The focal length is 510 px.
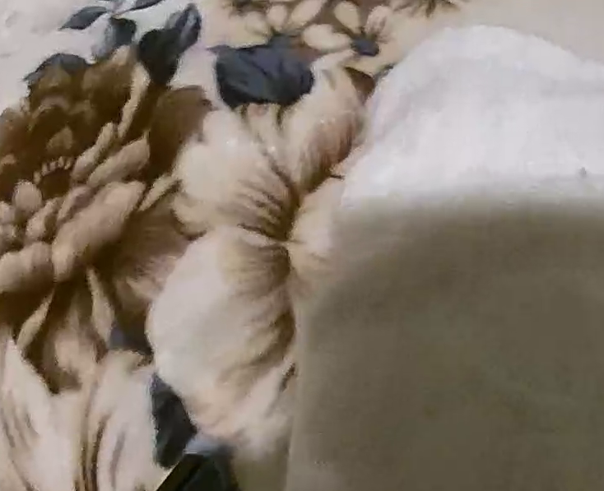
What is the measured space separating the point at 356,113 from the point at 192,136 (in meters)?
0.071

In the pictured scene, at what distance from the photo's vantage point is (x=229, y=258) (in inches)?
7.73

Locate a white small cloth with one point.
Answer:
(592, 210)

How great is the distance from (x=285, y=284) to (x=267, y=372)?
0.034m

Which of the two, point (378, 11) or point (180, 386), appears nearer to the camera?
point (180, 386)

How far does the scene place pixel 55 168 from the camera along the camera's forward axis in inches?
8.53

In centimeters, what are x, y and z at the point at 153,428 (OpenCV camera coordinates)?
(-6.0, 6.7, 18.1)

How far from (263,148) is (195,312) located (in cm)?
7.1

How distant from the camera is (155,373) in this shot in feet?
0.612

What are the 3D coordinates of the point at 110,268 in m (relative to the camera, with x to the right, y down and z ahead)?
(-0.081, 0.007, 0.200)

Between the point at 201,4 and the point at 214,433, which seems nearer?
the point at 214,433

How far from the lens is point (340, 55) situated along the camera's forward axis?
8.68 inches

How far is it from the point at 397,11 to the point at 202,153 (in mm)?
115

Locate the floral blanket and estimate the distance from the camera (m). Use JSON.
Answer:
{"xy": [40, 210], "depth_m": 0.212}

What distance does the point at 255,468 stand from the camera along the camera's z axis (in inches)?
6.84

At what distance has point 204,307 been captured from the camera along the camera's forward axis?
0.192 meters

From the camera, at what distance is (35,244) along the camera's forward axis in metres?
0.207

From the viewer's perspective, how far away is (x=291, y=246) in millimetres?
196
